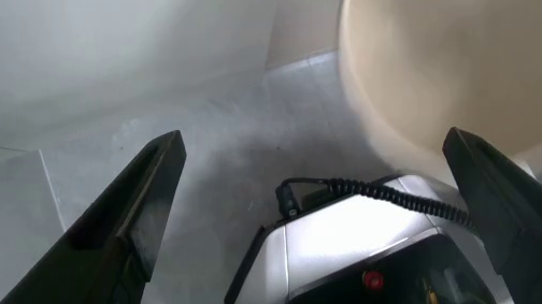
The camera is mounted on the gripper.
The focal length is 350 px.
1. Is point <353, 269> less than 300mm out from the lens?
No.
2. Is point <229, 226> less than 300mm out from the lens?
No.
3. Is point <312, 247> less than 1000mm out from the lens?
Yes.
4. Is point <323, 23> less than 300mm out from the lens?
No.
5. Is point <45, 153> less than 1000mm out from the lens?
Yes.
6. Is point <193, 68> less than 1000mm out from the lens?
Yes.
